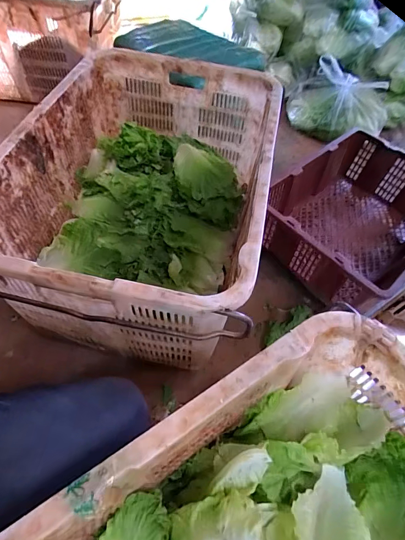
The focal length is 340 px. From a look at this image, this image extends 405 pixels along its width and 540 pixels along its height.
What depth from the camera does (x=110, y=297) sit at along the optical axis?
1.451 ft

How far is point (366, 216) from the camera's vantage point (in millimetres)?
967

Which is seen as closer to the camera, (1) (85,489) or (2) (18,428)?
(1) (85,489)

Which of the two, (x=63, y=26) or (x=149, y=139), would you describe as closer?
(x=149, y=139)

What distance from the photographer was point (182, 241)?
0.802 metres

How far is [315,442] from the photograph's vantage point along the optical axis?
41.7 cm

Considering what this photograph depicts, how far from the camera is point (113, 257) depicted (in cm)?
76.2

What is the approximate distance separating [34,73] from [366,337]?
1484 millimetres

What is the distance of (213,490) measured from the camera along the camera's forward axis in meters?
0.425

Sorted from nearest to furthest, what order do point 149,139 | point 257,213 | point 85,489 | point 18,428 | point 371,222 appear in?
point 85,489 < point 18,428 < point 257,213 < point 149,139 < point 371,222

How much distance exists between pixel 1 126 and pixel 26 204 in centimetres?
92.9

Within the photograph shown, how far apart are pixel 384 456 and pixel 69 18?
145.4cm

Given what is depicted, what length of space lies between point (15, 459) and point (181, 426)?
167 millimetres

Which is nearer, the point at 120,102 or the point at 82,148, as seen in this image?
the point at 82,148

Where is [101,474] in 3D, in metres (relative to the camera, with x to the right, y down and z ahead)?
(-0.093, 0.189, 0.311)

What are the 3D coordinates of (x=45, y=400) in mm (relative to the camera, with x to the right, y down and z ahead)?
(-183, 152, 392)

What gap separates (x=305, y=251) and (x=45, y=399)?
555 millimetres

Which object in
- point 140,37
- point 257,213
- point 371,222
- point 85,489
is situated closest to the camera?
point 85,489

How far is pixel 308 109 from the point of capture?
1.351 m

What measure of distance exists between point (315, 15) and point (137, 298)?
1672 millimetres

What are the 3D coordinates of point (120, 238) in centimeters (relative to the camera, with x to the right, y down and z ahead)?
(-19.1, -7.4, 78.7)

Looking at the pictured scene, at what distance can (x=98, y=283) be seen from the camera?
43.3 cm

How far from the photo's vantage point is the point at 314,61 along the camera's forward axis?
1.423m
